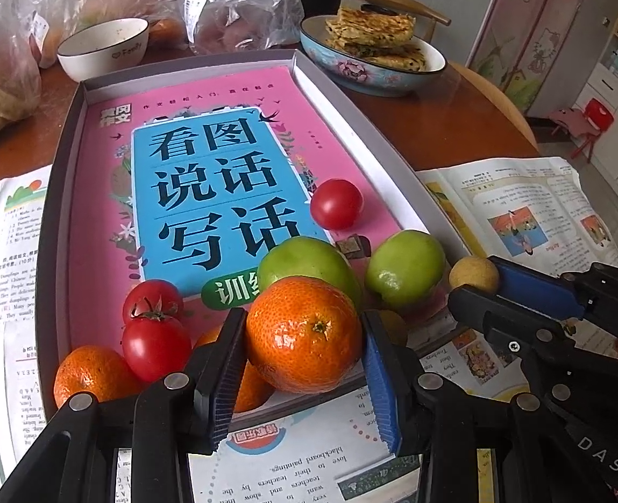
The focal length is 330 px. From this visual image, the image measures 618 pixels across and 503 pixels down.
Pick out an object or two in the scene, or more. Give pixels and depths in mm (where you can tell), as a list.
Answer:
- tangerine (305, 334): 96 mm
- grey box lid (62, 187): 176 mm
- white bowl (103, 47)

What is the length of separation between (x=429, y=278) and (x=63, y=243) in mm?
213

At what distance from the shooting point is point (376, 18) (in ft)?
1.100

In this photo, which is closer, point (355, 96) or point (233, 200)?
point (233, 200)

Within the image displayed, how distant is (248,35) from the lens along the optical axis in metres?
0.317

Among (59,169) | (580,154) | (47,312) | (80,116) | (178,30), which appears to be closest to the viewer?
(47,312)

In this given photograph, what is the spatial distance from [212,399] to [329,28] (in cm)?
41.9

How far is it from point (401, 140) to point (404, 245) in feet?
0.582

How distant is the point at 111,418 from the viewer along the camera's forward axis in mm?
67

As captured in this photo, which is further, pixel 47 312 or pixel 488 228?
pixel 488 228

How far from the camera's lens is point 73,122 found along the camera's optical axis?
209 mm

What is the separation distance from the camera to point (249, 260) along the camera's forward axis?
187 mm

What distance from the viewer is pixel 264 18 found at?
29.9cm

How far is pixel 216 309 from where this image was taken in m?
0.167

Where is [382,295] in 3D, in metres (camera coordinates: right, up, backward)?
(0.036, -0.022, -0.159)

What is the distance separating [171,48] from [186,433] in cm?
44.2

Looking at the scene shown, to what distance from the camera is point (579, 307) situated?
0.115m

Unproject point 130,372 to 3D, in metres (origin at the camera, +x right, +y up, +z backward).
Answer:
(-0.071, -0.049, -0.113)
